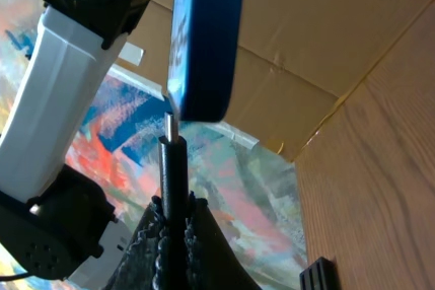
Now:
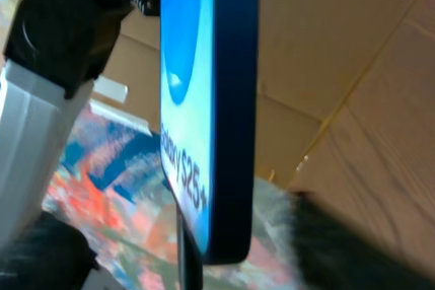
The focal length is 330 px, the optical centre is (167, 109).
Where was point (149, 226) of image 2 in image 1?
[154, 189]
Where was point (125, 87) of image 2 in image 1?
[141, 50]
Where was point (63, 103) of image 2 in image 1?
[100, 53]
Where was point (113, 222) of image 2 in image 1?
[119, 183]
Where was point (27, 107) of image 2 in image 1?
[64, 55]
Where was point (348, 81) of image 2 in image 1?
[370, 59]
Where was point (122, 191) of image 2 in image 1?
[130, 153]
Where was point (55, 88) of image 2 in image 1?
[93, 37]
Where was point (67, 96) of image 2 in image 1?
[104, 46]
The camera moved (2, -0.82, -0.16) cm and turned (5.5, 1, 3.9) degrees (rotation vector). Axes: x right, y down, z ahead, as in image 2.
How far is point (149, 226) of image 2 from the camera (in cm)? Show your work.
Same point in image 1: (154, 189)
Lens distortion: small
Without the rotation = (154, 189) rotated by (-5.5, -1, -3.9) degrees = (155, 224)
Disparity in x = 155 − 149 = 6 px, too small to triangulate
Depth by eye ≈ 105.0 cm
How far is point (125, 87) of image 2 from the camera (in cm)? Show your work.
Same point in image 1: (141, 50)
Lens distortion: small
Without the rotation = (141, 50) rotated by (-5.5, -1, -3.9) degrees = (133, 84)
Disparity in x = 133 − 125 = 8 px, too small to triangulate
Depth by eye ≈ 87.0 cm
